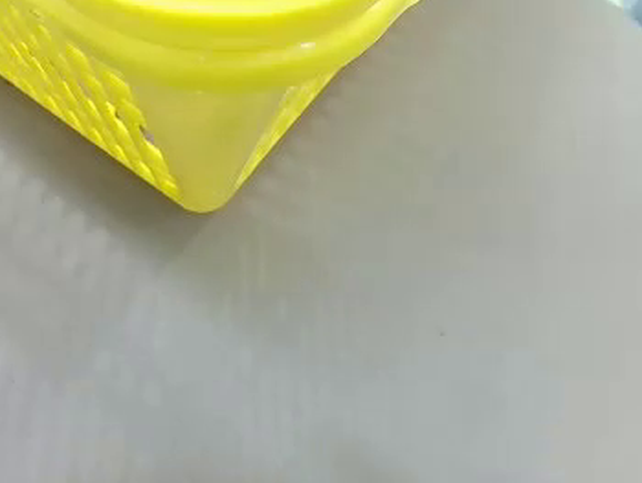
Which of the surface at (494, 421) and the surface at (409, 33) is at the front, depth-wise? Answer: the surface at (494, 421)
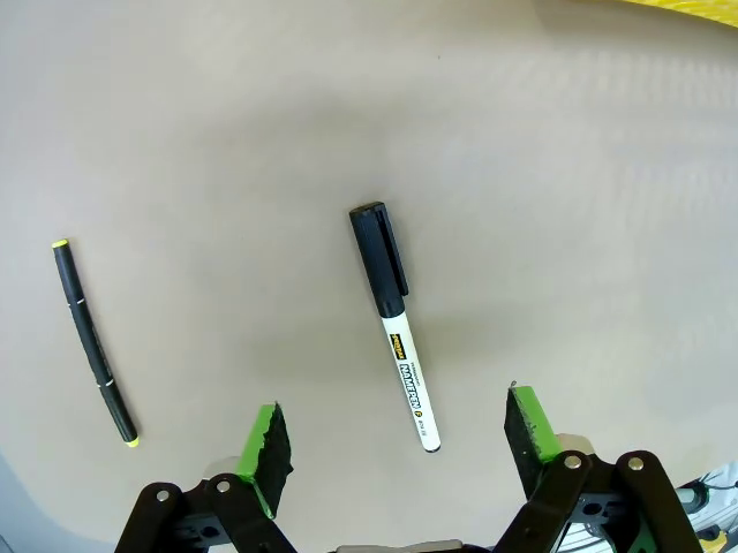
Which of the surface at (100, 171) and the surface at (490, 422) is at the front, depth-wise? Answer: the surface at (100, 171)
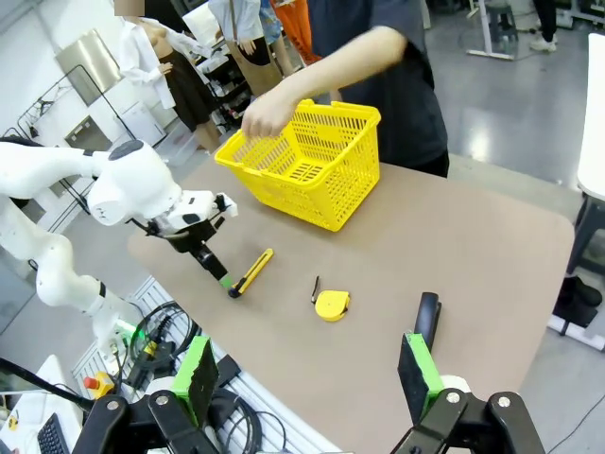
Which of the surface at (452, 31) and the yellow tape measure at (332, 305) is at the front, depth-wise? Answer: the yellow tape measure at (332, 305)
